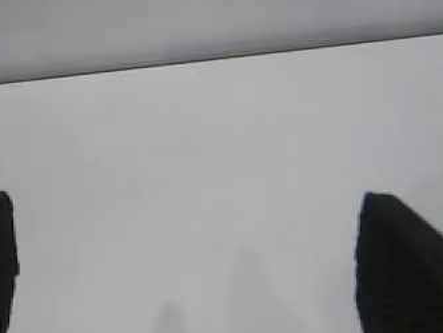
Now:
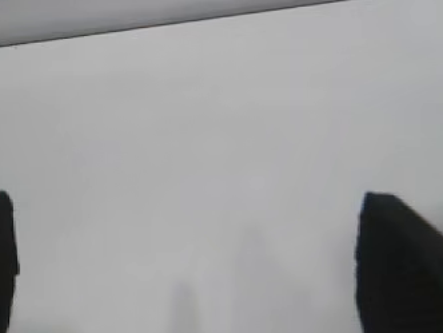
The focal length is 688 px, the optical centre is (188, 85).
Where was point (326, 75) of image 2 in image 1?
[321, 118]
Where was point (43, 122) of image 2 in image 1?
[39, 159]
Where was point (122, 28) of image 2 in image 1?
[120, 67]
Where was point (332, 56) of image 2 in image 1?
[328, 100]
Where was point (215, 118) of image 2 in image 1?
[210, 158]
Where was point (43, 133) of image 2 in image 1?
[39, 170]
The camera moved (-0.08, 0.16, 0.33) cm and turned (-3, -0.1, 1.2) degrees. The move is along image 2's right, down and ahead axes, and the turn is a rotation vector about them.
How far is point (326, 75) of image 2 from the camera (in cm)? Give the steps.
Same point in image 1: (321, 118)
Lens distortion: small
Without the rotation = (321, 118) rotated by (3, 0.1, -1.2) degrees = (322, 79)
Disparity in x = 322 - 326 = -4 px, too small to triangulate
Depth ≈ 33.4 cm
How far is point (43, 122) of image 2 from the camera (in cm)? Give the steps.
Same point in image 1: (39, 159)
Lens distortion: small
Without the rotation = (39, 159) rotated by (3, 0.1, -1.2) degrees = (42, 126)
Disparity in y = 126 - 122 = 4 px, too small to triangulate
Depth ≈ 30.5 cm
